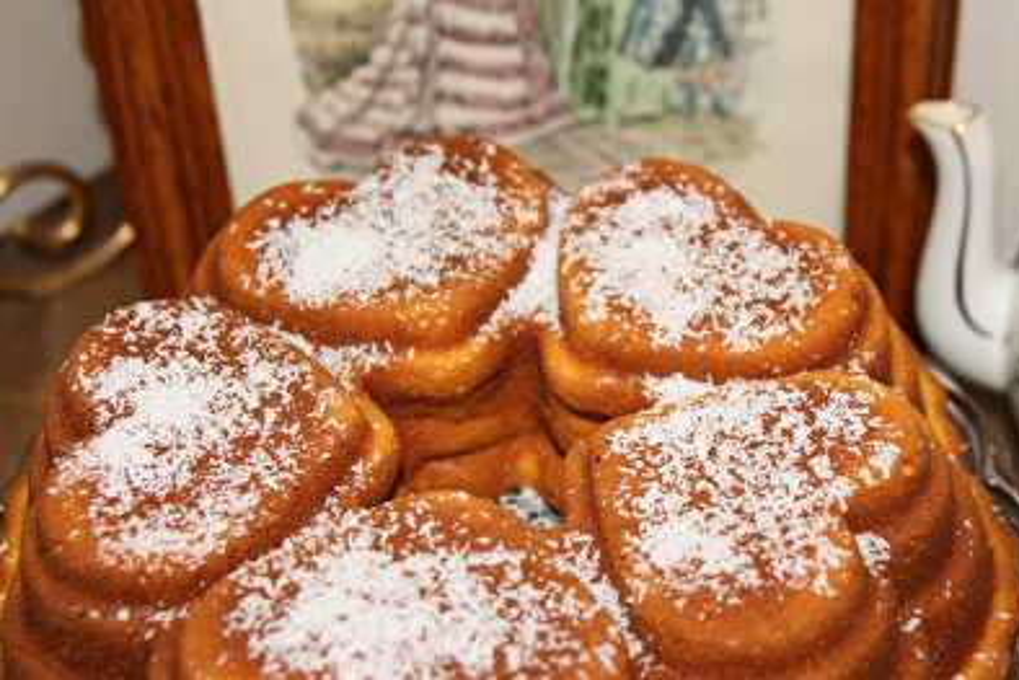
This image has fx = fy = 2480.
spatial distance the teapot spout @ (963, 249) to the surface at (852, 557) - 7.9 inches.
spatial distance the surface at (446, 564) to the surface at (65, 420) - 4.5 inches.
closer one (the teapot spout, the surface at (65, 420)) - The surface at (65, 420).
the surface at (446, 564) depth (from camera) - 22.3 inches.
